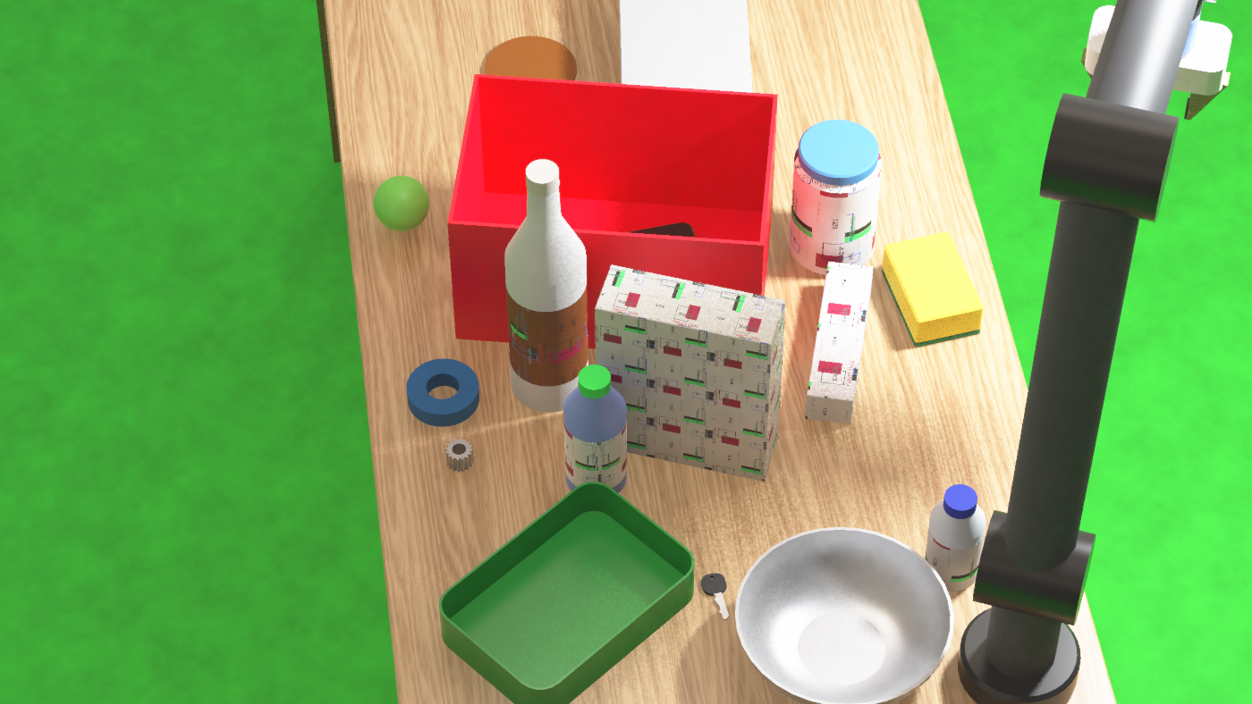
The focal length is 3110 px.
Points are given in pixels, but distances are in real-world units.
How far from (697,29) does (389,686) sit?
960 millimetres

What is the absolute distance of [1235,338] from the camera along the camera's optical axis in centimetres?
410.0

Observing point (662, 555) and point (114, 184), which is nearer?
point (662, 555)

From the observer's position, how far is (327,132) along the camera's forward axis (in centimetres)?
434.6

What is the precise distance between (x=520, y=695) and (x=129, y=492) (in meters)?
1.289

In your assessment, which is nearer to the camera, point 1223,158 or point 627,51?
point 627,51

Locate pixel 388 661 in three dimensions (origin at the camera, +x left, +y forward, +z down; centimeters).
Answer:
(28.8, 377.6, 37.6)

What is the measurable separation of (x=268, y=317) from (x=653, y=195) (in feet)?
3.556

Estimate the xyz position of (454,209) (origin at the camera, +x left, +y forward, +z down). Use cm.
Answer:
(16.3, 295.8, -13.6)

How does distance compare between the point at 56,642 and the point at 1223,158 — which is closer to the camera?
the point at 56,642

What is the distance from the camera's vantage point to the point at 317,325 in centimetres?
412.0

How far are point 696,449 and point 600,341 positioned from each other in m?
0.160

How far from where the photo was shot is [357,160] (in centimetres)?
323.0

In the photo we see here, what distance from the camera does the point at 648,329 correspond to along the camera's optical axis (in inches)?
111.50

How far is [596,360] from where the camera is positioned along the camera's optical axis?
2.887 m

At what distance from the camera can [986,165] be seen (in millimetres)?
4301

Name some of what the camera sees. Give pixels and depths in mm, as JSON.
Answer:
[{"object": "bottle", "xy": [596, 431], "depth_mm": 2864}, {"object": "sponge", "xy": [932, 289], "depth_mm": 3059}]

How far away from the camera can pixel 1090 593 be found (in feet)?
12.587
